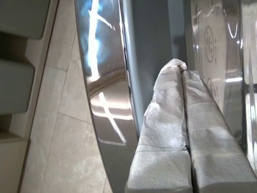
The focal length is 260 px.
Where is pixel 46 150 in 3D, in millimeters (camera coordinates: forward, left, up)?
(1319, 396, -261)

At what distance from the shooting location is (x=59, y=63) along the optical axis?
129.3 centimetres

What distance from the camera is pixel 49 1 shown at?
1302 millimetres

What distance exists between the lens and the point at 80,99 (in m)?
1.22

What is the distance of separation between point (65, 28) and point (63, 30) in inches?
0.65

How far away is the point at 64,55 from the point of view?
4.194 ft

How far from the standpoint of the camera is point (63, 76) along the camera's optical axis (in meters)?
1.28

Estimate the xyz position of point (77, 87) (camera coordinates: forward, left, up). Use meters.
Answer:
(1.234, 0.236, 0.043)

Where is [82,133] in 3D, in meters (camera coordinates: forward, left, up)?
(1.212, 0.207, -0.164)

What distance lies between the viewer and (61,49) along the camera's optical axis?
128.8cm

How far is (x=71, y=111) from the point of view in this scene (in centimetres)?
124.6

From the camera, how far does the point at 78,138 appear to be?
1219 mm

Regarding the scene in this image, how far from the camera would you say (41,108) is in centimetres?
134.6
